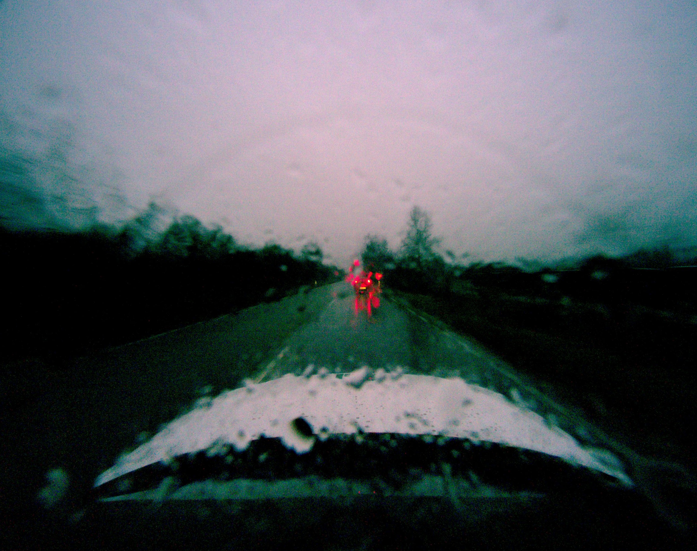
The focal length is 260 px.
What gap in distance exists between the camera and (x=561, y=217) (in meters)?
7.72

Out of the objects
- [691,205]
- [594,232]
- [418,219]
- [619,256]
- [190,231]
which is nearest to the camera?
[691,205]

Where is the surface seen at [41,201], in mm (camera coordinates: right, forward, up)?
(-11058, 9256, 2525)

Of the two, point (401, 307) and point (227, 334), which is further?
point (401, 307)

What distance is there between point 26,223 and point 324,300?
12172 millimetres

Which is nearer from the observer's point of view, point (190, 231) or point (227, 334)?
point (227, 334)

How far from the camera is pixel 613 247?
290 inches

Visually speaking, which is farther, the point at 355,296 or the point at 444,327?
the point at 355,296

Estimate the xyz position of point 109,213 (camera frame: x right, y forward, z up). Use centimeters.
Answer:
(-1051, 1121, 258)

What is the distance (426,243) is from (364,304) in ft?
43.0

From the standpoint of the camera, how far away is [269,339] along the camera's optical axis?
21.5ft

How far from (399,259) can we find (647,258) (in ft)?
130

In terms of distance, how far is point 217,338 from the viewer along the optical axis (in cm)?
657

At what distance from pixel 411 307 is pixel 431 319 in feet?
11.3

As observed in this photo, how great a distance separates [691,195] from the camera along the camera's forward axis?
6.00 meters

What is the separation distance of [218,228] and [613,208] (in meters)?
23.0

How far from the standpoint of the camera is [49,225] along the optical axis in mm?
9250

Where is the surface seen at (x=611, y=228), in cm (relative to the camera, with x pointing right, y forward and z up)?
(710, 718, 125)

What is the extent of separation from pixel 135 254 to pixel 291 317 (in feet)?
29.2

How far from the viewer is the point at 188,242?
799 inches

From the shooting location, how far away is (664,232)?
19.3 ft

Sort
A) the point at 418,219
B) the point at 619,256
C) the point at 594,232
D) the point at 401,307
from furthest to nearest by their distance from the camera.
1. the point at 418,219
2. the point at 401,307
3. the point at 594,232
4. the point at 619,256

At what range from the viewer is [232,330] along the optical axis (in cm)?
757
